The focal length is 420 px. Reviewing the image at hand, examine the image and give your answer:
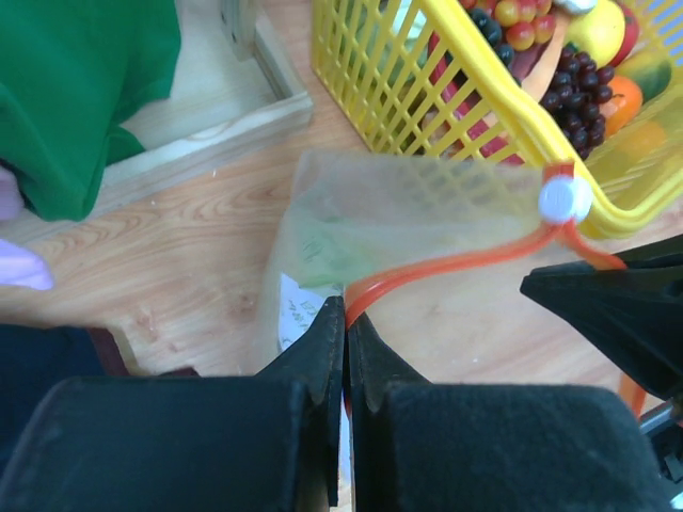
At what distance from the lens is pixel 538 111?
0.729 ft

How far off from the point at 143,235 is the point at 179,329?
3.75 inches

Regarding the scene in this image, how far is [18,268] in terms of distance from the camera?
0.169 meters

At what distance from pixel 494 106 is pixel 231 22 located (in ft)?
0.991

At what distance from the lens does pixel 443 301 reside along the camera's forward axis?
0.453m

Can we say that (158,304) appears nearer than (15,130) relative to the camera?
No

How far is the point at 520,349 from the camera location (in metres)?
0.465

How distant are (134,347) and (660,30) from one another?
68.3 cm

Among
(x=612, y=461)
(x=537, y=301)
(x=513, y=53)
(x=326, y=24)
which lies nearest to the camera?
(x=612, y=461)

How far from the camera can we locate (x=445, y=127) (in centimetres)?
32.4

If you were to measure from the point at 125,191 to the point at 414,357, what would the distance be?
0.320 m

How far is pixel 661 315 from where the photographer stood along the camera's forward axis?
16.9cm

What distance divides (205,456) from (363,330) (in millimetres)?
85

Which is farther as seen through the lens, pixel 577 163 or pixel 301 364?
pixel 577 163

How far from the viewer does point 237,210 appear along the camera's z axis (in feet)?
1.369

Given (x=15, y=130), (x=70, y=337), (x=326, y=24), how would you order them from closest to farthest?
(x=15, y=130), (x=70, y=337), (x=326, y=24)

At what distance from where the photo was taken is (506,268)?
0.480m

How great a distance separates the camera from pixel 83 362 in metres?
0.328

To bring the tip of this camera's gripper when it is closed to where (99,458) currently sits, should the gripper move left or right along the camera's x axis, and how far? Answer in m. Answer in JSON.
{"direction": "left", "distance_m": 0.018}

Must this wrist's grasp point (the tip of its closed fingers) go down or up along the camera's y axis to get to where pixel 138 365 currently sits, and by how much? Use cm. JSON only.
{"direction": "down", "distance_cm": 7.6}

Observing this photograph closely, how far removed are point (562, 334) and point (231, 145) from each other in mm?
419

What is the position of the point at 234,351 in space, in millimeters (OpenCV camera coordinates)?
(-107, 87, 393)

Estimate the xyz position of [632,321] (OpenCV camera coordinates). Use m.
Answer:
(0.126, 0.027, 0.182)

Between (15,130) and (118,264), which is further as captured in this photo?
(118,264)

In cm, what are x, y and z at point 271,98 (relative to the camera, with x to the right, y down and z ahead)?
(-8.1, -17.1, 44.1)

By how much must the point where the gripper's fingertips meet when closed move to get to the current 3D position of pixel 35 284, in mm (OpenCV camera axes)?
(-135, -8, 30)

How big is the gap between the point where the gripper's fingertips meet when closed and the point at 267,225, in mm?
289
